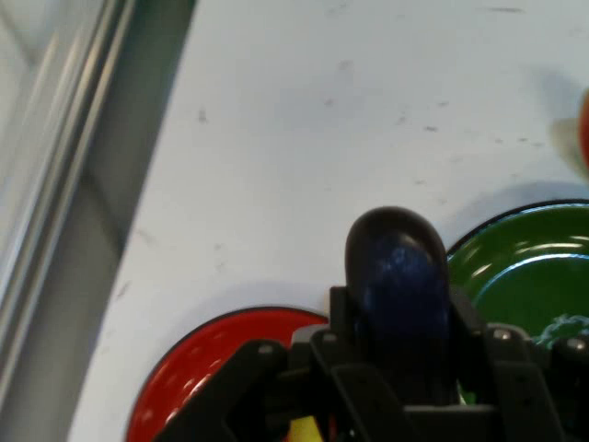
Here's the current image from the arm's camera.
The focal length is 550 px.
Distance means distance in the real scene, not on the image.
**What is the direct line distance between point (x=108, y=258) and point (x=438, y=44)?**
49.8 cm

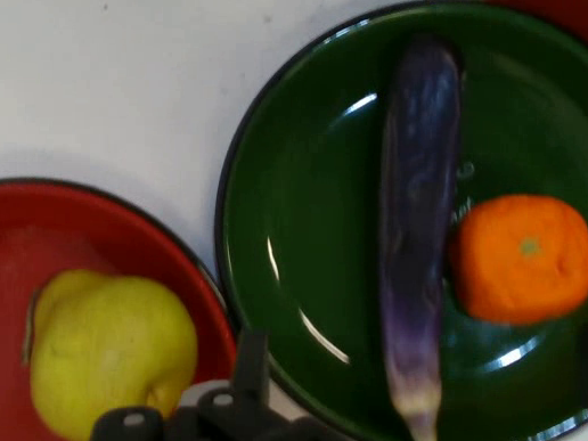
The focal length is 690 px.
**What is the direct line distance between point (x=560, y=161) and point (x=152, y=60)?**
23.1 cm

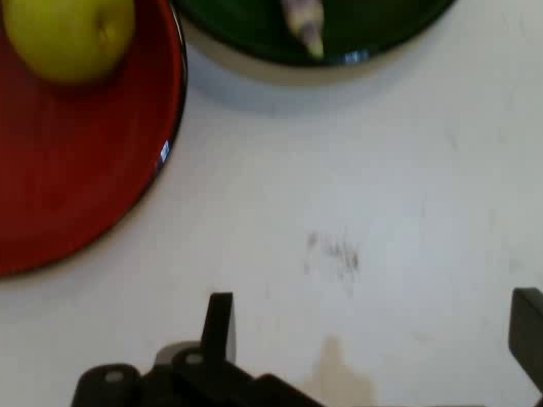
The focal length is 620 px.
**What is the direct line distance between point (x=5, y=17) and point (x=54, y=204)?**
11.4 cm

